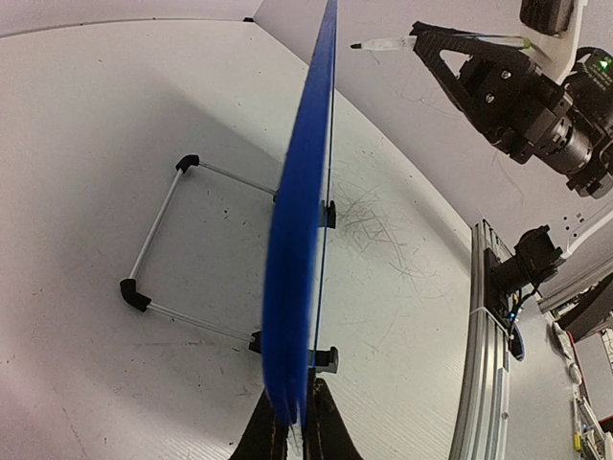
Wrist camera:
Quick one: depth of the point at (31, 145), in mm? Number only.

208

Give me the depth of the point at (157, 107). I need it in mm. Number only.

323

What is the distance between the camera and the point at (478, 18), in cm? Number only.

50.5

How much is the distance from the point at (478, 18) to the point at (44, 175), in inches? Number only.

29.5

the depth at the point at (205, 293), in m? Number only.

0.237

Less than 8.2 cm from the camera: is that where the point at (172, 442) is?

no

